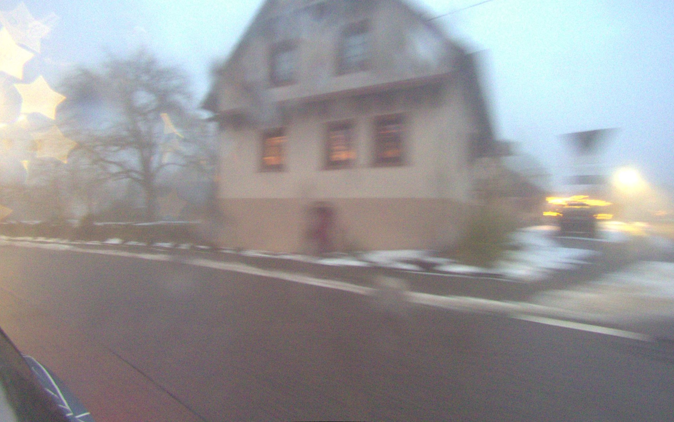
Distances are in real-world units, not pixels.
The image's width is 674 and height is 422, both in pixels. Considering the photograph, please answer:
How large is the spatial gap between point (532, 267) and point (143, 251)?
12.5m

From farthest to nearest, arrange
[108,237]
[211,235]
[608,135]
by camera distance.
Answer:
[108,237] → [211,235] → [608,135]

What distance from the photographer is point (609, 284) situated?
5.81m

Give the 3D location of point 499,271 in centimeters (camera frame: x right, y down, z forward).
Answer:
(326, 117, 681)

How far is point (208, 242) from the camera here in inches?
499

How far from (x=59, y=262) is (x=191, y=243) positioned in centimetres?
409

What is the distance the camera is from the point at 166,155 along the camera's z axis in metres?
21.8

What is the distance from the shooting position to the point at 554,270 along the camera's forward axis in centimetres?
704

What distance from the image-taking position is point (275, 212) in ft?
38.2

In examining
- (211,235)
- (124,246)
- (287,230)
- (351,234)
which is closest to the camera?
(351,234)

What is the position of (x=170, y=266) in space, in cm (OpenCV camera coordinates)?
(-437, 147, 950)

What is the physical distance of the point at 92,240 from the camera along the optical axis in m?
16.8

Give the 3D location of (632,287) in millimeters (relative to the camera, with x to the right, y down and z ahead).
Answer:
(4210, 1051, 4909)

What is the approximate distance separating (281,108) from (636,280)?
5941 mm

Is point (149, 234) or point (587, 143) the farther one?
point (149, 234)

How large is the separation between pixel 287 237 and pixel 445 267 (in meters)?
5.57

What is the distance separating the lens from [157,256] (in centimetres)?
1086

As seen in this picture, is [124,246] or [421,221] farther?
[124,246]

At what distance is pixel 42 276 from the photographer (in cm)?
841

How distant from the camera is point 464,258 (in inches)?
303

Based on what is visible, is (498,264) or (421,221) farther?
(421,221)

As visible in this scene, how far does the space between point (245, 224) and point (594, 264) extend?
9938 millimetres

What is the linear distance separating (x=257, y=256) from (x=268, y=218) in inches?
65.3
